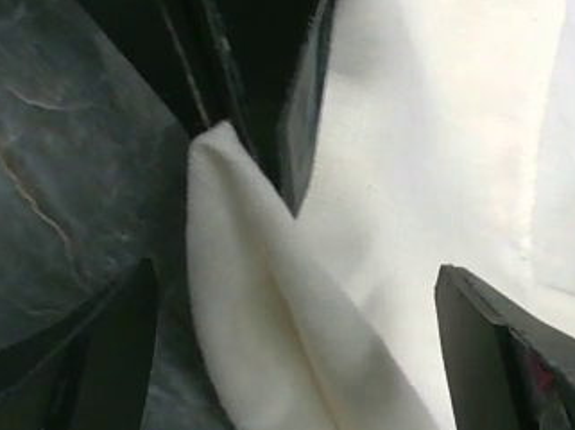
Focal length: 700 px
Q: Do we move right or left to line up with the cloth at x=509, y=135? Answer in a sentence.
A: Relative to the gripper, the cloth at x=509, y=135 is on the right.
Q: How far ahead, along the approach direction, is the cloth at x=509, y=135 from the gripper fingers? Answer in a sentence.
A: Along the gripper's pointing direction, the cloth at x=509, y=135 lies ahead of the fingertips by 9.5 centimeters.
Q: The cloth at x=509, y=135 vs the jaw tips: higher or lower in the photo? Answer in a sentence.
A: In the photo, the cloth at x=509, y=135 appears higher than the jaw tips.
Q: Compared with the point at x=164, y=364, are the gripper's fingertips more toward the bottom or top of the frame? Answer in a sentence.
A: The gripper's fingertips are nearer the top of the frame than the point at x=164, y=364.
